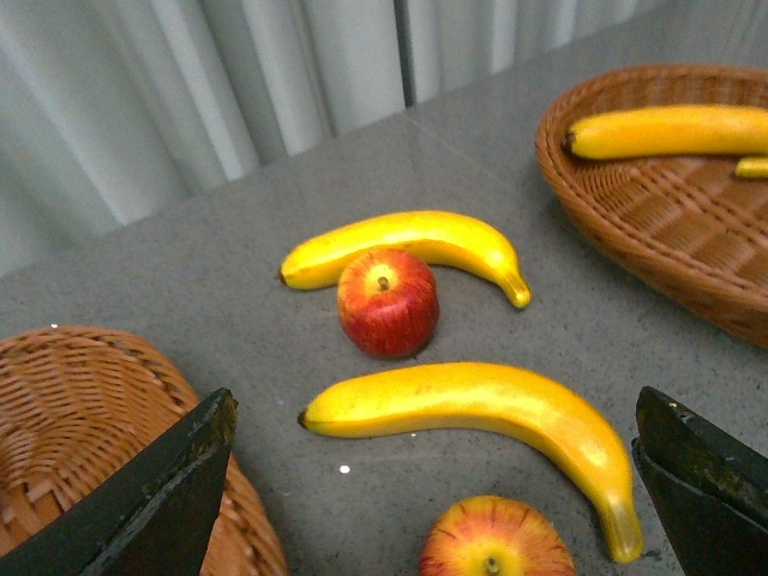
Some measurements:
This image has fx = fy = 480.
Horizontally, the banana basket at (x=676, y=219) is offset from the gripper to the right.
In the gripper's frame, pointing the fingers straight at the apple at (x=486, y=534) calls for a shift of 1.3 inches right and 4.5 inches down.
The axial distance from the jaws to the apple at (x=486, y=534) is 1.7 inches.
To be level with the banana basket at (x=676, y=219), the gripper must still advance 11.1 inches.
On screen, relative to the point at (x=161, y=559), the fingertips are higher.
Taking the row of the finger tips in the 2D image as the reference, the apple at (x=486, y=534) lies below it.
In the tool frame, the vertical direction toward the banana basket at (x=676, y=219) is down.
